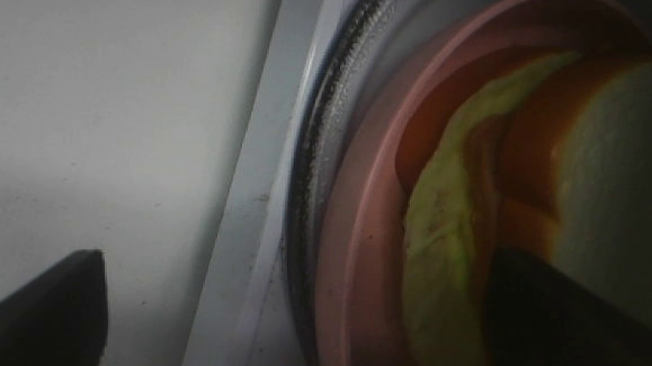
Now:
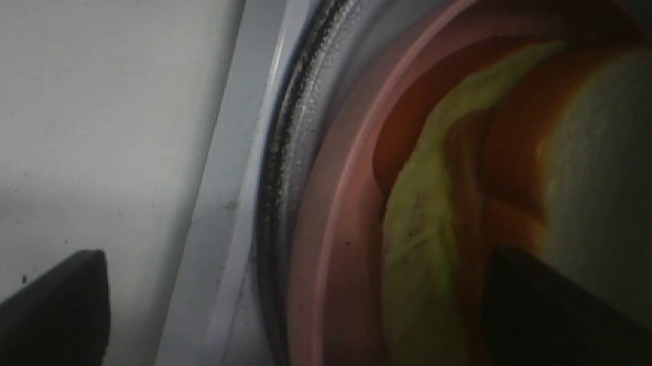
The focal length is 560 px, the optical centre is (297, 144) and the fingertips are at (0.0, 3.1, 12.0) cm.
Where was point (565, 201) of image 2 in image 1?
[578, 200]
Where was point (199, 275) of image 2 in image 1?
[232, 262]
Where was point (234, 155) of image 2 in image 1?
[267, 152]
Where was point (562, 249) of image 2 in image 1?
[573, 246]
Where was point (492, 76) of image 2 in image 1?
[511, 83]
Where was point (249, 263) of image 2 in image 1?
[279, 252]
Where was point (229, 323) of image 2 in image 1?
[259, 308]
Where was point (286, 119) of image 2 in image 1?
[317, 119]
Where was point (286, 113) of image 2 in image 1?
[317, 113]
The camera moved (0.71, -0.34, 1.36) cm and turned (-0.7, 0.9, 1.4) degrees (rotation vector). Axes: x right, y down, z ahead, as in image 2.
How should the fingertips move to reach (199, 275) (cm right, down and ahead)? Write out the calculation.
Same point in image 1: (232, 262)
Lens distortion: small
Without the rotation = (232, 262) rotated by (0.7, -0.9, -1.4) degrees = (226, 257)
Shift in x = 226 - 199 = 27 px
Pixels from centre = 226 - 297 = -71 px
Depth = (focal length × move right - pixels from centre × move ahead) / shift = (560 × 0.71 - (-71) × 1.36) / 27 = (397.6 - (-96.56)) / 27 = 494.16 / 27 = 18.3 cm
Right of the camera = (x - centre x) × depth / focal length = (199 - 297) × 18.3 / 560 = -3.2 cm
Down from the camera = (y - centre y) × depth / focal length = (275 - 144) × 18.3 / 560 = 4.3 cm
Offset = (right, down, depth) - fingertips = (-3.2, 4.3, 18.3) - (0.0, 3.1, 12.0) = (-3.2, 1.2, 6.3) cm
If I closed now, would that point be between the fingertips? no
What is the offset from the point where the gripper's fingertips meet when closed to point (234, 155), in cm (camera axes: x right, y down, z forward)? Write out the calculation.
Same point in image 1: (267, 152)
Lens distortion: small
Without the rotation = (267, 152) rotated by (0.7, -0.9, -1.4) degrees = (258, 146)
Shift in x = 258 - 234 = 24 px
Pixels from centre = 258 - 297 = -39 px
Depth = (focal length × move right - pixels from centre × move ahead) / shift = (560 × 0.71 - (-39) × 1.36) / 24 = (397.6 - (-53.04)) / 24 = 450.64 / 24 = 18.8 cm
Right of the camera = (x - centre x) × depth / focal length = (234 - 297) × 18.8 / 560 = -2.1 cm
Down from the camera = (y - centre y) × depth / focal length = (155 - 144) × 18.8 / 560 = 0.4 cm
Offset = (right, down, depth) - fingertips = (-2.1, 0.4, 18.8) - (0.0, 3.1, 12.0) = (-2.1, -2.7, 6.8) cm
If I closed now, would that point be between the fingertips? no
